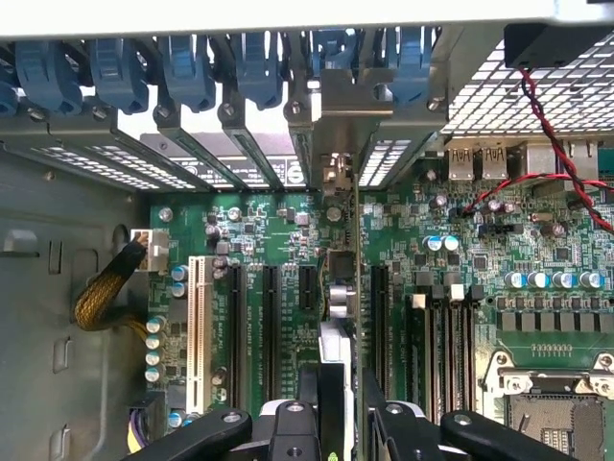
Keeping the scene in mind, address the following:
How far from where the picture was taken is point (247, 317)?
8.65 inches

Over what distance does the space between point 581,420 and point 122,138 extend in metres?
0.26

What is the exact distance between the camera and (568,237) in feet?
0.70

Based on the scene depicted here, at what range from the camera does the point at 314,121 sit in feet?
0.37

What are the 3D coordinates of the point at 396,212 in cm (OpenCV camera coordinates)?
(5.2, -1.3, 21.9)

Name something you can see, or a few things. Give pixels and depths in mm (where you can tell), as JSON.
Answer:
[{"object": "red-black wire", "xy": [549, 130]}, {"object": "green motherboard", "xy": [288, 230], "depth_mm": 222}, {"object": "CPU socket", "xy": [556, 413], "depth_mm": 205}, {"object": "gpu", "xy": [342, 288]}]

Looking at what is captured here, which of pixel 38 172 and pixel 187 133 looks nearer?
pixel 187 133

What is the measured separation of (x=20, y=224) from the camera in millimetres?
141

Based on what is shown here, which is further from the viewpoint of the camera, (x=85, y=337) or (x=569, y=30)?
(x=85, y=337)

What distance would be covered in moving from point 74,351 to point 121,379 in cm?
4.6

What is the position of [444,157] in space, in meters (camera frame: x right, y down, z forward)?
(0.076, -0.042, 0.205)

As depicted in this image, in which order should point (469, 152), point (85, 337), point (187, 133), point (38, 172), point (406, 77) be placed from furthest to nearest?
1. point (469, 152)
2. point (85, 337)
3. point (38, 172)
4. point (187, 133)
5. point (406, 77)

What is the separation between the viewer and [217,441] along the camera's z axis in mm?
92

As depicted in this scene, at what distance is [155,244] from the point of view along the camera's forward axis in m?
0.21

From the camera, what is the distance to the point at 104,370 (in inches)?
7.59

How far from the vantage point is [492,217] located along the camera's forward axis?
0.21 m

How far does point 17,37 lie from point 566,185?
22.0cm

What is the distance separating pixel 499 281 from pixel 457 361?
5.1cm
